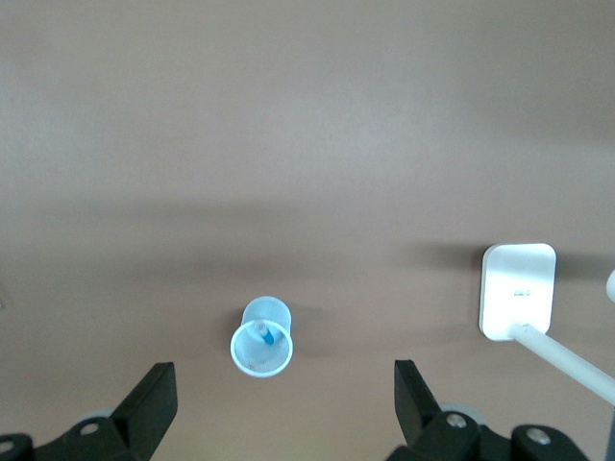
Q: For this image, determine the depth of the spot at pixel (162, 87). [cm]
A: 56.1
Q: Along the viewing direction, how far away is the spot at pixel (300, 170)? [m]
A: 0.590
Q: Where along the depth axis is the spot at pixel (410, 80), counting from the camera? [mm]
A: 571
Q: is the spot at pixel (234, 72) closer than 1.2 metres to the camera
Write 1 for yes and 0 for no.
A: 1
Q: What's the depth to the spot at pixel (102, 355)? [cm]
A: 63.5
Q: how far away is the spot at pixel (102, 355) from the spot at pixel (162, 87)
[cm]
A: 45.9
